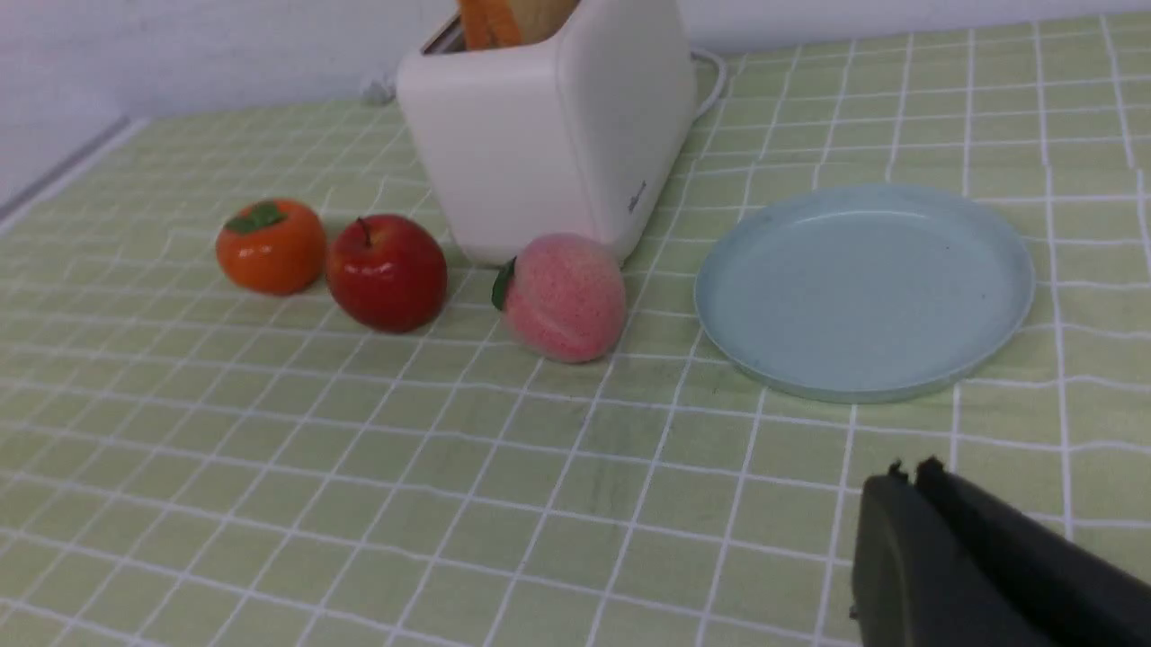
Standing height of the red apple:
7.3 cm
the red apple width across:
7.7 cm
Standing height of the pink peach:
7.3 cm
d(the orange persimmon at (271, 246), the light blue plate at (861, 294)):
42.4 cm
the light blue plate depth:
48.6 cm
